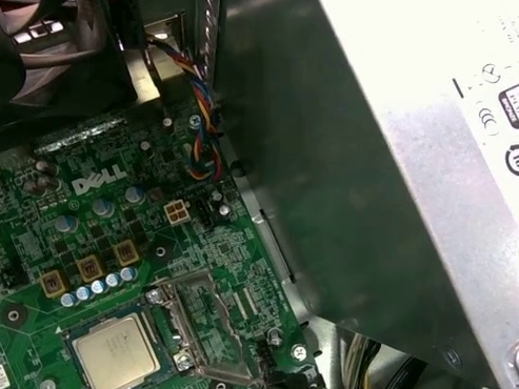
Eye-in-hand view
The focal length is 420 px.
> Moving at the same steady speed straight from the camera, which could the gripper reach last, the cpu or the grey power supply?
the cpu
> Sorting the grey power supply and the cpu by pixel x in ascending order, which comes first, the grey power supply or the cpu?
the cpu
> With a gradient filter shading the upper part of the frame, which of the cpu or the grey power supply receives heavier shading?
the grey power supply
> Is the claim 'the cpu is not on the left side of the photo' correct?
no
